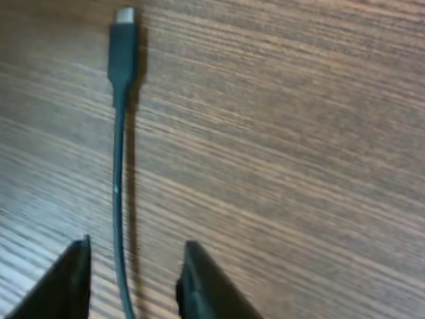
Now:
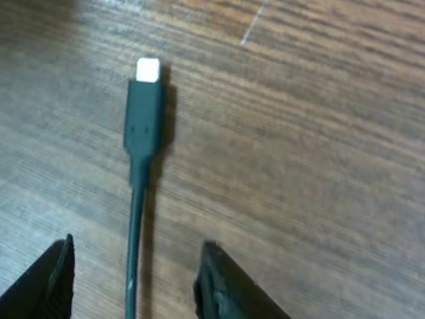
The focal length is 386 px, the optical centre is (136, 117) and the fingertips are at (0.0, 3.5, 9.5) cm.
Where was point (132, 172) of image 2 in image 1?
[115, 98]
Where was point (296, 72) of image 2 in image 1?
[237, 8]
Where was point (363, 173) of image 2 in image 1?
[292, 80]
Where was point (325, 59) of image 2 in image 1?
out of view
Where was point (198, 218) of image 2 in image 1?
[169, 132]
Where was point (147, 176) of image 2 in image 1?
[127, 100]
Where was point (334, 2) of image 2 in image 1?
out of view
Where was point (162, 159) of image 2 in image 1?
[138, 87]
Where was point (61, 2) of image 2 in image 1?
out of view
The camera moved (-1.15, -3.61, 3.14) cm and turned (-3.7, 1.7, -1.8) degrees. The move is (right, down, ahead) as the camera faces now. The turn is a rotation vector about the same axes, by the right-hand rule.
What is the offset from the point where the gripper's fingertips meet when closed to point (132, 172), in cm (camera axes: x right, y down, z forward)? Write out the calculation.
In image 1: (115, 98)
Lens distortion: small
Corrected for the turn = (115, 98) rotated by (3.7, -1.7, 1.8) degrees = (104, 72)
Shift in y = 72 − 172 = -100 px
Pixels from centre = 72 − 117 = -45 px
Depth = (focal length × move down − pixels from centre × move ahead) / shift = (386 × (-3.61) − (-45) × 3.14) / (-100) = (-1393.46 − (-141.3)) / (-100) = -1252.16 / (-100) = 12.5 cm
Right of the camera = (x − centre x) × depth / focal length = (132 − 136) × 12.5 / 386 = -0.1 cm
Down from the camera = (y − centre y) × depth / focal length = (172 − 117) × 12.5 / 386 = 1.8 cm
From the fingertips = (right, down, depth) − fingertips = (-0.1, 1.8, 12.5) − (0.0, 3.5, 9.5) = (-0.1, -1.7, 3.0) cm
Is that point where the fingertips would close? no
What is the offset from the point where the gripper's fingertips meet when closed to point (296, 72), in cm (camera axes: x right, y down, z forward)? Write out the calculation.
In image 1: (237, 8)
Lens distortion: small
Corrected for the turn = (237, 8) rotated by (3.7, -1.7, 1.8) degrees = (231, -15)
Shift in y = -15 − 72 = -87 px
Pixels from centre = -15 − 117 = -132 px
Depth = (focal length × move down − pixels from centre × move ahead) / shift = (386 × (-3.61) − (-132) × 3.14) / (-87) = (-1393.46 − (-414.48)) / (-87) = -978.98 / (-87) = 11.3 cm
Right of the camera = (x − centre x) × depth / focal length = (296 − 136) × 11.3 / 386 = 4.7 cm
Down from the camera = (y − centre y) × depth / focal length = (72 − 117) × 11.3 / 386 = -1.3 cm
From the fingertips = (right, down, depth) − fingertips = (4.7, -1.3, 11.3) − (0.0, 3.5, 9.5) = (4.7, -4.8, 1.8) cm
Is that point where the fingertips would close? no
